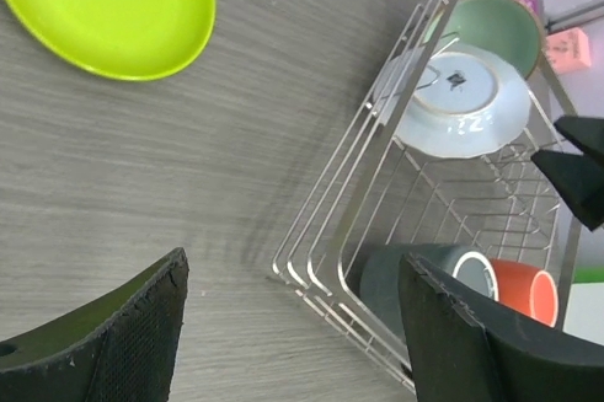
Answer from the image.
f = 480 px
Question: If I rotate the picture 90 degrees clockwise, is the gripper above or below the orange mug?
Answer: above

Question: When laying out callouts, which side of the orange mug, right or left, is farther from the gripper?
Answer: right

Question: To remove the part of the bowl at x=470, y=106 from the shot by discarding one half, right or left, which half goes?
Answer: right

